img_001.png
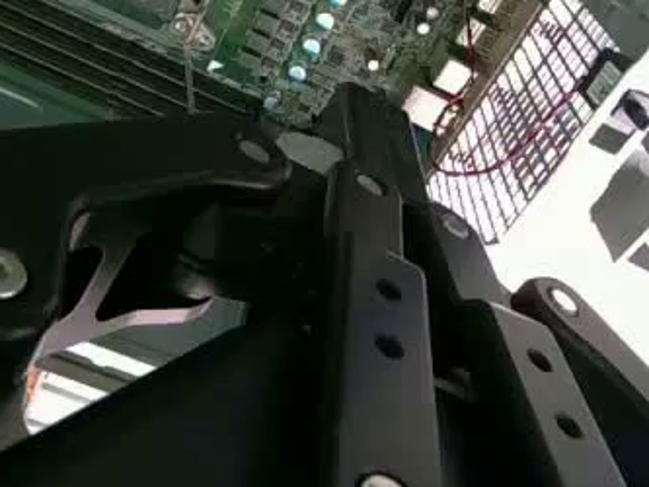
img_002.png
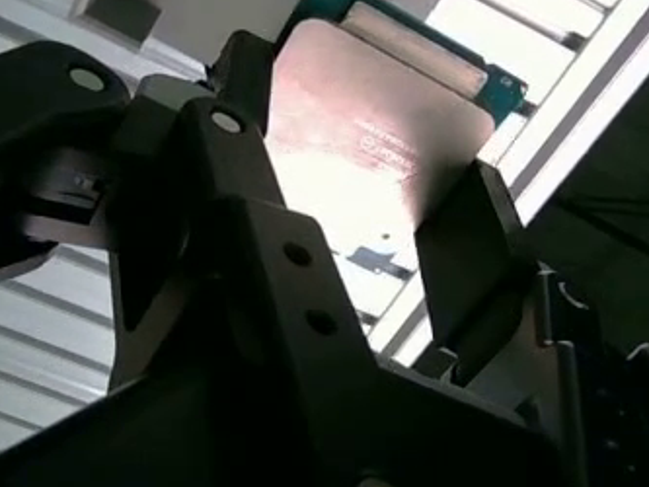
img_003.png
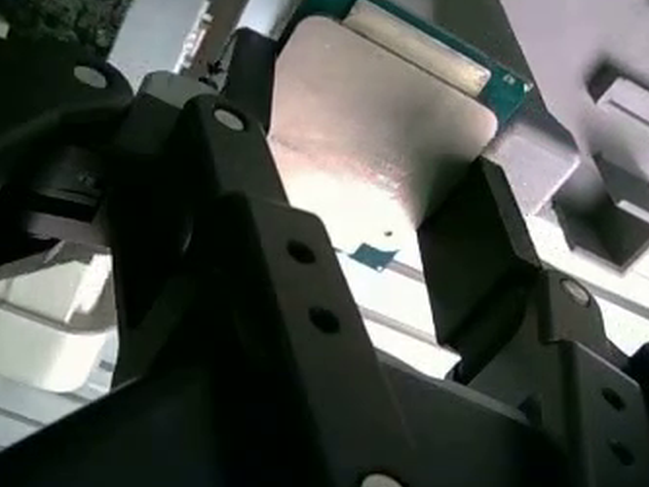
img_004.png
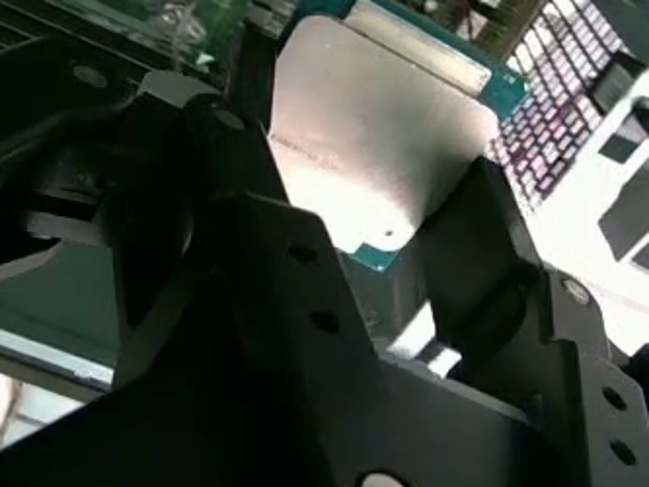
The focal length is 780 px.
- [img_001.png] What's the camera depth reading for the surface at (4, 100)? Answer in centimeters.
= 36
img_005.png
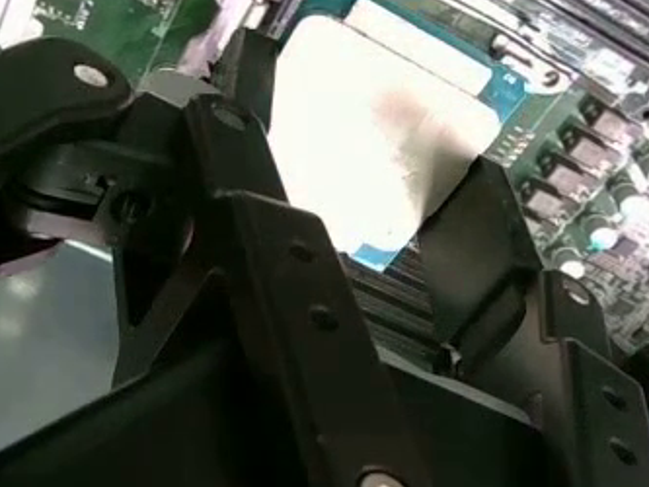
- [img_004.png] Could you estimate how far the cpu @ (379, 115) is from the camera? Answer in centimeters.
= 15
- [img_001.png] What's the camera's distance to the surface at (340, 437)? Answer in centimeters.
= 7
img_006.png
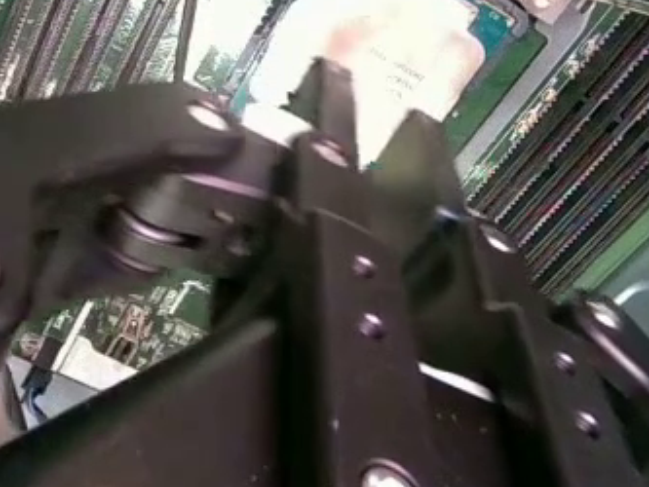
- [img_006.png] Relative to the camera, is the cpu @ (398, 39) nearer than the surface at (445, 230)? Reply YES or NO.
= NO
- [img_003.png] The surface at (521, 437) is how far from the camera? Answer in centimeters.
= 9
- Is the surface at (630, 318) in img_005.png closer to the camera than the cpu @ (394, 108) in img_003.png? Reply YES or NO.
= NO
